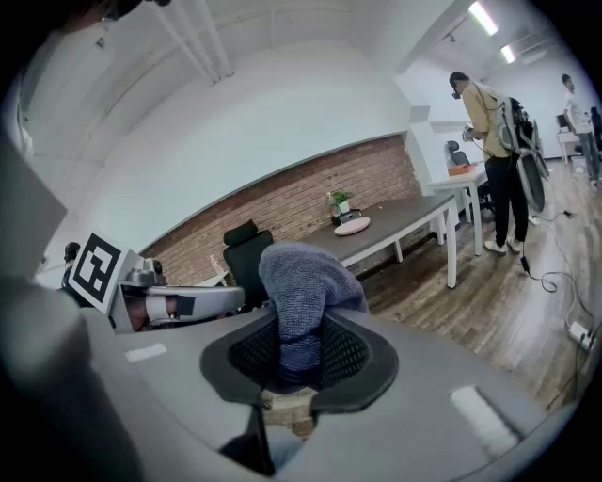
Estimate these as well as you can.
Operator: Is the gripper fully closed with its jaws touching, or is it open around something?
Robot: Open around the cloth
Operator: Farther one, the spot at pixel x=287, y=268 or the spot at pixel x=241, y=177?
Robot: the spot at pixel x=241, y=177
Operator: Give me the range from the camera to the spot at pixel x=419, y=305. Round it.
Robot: approx. 0.86 metres
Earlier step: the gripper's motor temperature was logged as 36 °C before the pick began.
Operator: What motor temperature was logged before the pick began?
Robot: 36 °C
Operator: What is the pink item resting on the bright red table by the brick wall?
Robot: The table is grey, not red; the item is a pink, rounded object.
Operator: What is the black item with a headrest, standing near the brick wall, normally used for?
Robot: It is a chair, normally used for sitting on.
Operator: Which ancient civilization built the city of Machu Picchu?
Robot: The Inca civilization built Machu Picchu.
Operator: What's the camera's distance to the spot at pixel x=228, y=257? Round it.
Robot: approx. 1.25 metres
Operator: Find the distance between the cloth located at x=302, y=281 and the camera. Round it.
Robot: approx. 0.09 metres
